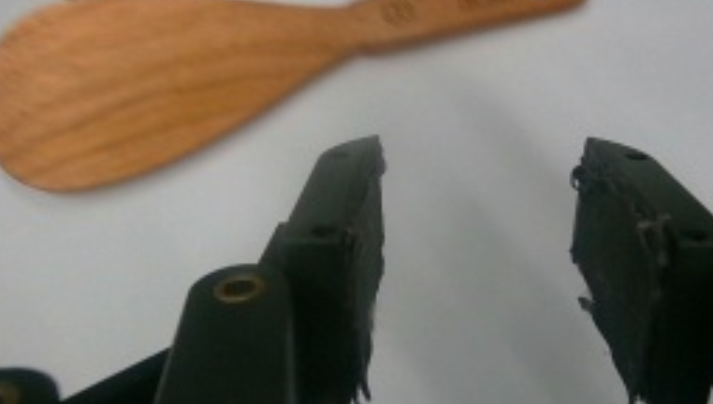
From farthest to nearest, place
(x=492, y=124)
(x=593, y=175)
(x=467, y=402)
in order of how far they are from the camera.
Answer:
(x=492, y=124)
(x=467, y=402)
(x=593, y=175)

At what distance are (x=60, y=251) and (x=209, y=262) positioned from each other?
0.048 m

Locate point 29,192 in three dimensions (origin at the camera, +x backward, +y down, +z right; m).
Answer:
(-0.213, -0.004, -0.108)

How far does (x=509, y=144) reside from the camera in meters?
0.212

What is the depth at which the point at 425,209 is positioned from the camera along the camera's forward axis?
0.206 m

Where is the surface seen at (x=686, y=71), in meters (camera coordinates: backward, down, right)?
(-0.218, -0.050, 0.126)

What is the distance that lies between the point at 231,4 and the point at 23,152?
0.086m

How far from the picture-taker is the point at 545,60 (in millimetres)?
222

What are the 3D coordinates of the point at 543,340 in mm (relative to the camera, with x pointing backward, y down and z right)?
(-191, 44, 60)

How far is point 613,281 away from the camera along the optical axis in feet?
0.281

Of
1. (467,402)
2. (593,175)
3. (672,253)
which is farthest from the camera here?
(467,402)

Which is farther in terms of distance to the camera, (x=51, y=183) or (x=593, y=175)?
(x=51, y=183)

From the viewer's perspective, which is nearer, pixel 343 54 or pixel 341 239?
pixel 341 239

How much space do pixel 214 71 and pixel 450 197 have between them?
94 millimetres

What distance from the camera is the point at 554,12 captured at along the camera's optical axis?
0.228 meters

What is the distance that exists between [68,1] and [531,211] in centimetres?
18.4

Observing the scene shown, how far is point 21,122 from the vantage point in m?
0.213

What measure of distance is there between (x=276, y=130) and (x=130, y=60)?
0.057m

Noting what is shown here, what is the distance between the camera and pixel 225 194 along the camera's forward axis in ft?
0.692

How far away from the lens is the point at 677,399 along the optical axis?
75 mm

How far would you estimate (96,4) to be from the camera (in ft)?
0.752

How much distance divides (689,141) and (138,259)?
7.66 inches

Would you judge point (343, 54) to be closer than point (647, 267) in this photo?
No
